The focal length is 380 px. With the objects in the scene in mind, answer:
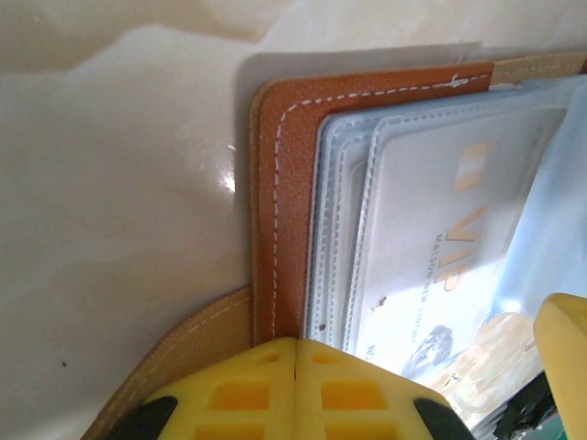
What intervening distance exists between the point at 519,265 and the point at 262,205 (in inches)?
4.23

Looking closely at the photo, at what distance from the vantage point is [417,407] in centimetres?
6.2

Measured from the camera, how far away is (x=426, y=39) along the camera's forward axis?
0.075 metres

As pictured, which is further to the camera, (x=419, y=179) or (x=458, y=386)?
(x=458, y=386)

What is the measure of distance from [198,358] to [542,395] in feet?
1.178

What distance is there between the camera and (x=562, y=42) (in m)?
0.102

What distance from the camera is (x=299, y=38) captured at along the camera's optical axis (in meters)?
0.061

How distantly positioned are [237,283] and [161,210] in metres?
0.025

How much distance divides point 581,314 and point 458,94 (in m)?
0.057

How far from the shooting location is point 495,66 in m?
0.084

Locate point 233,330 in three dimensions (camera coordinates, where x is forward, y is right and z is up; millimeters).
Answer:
(81, -13, -23)

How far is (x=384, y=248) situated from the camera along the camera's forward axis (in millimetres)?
84

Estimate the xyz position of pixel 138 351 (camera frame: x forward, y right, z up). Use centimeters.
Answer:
(7.3, -3.0, -2.6)

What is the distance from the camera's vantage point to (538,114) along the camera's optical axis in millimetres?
92

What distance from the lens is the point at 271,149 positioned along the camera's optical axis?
2.52 inches

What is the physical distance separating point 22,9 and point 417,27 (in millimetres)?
63

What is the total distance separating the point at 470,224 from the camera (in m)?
0.098

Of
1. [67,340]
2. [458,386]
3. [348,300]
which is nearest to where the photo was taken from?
[67,340]

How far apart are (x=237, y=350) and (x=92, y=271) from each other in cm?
3.7

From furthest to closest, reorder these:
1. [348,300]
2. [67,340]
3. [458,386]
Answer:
[458,386]
[348,300]
[67,340]

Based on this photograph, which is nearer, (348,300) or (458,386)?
(348,300)

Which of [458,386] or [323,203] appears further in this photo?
[458,386]

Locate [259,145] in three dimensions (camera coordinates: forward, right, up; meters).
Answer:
(0.063, -0.006, 0.012)
